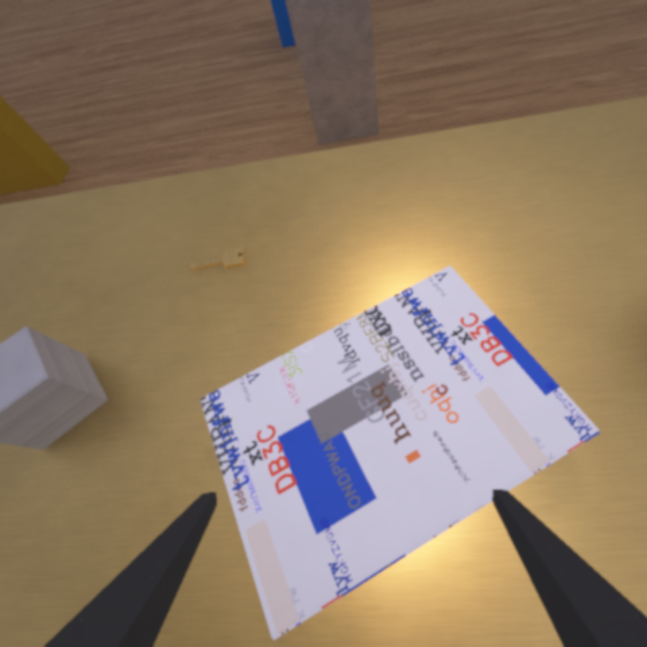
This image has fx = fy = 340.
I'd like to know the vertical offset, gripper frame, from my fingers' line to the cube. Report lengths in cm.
up 1.2
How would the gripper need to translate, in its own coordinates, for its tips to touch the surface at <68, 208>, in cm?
left 29.8, up 13.3 and forward 26.2
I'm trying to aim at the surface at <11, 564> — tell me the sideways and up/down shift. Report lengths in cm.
left 20.2 and down 8.9
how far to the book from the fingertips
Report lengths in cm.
4.2
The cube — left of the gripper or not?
Yep.
